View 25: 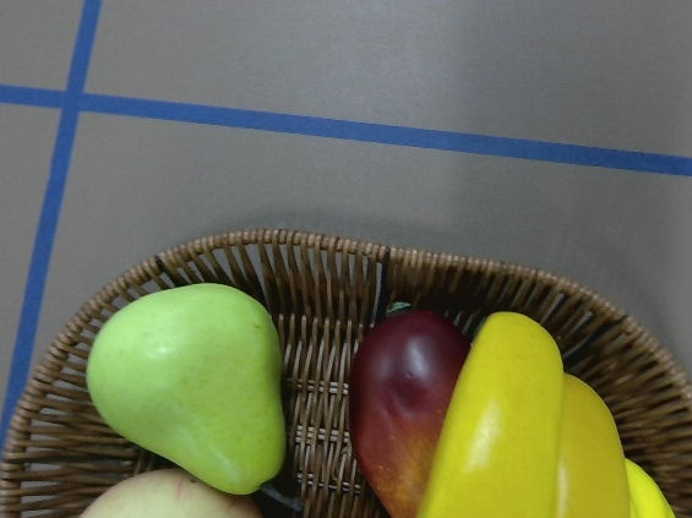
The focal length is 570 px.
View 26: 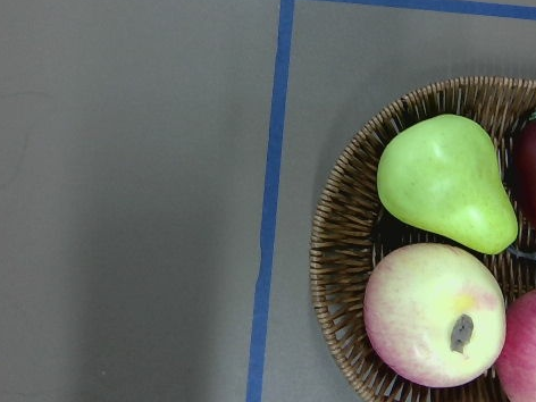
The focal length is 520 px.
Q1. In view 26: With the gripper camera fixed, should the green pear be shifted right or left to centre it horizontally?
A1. left

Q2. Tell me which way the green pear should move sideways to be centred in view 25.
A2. right

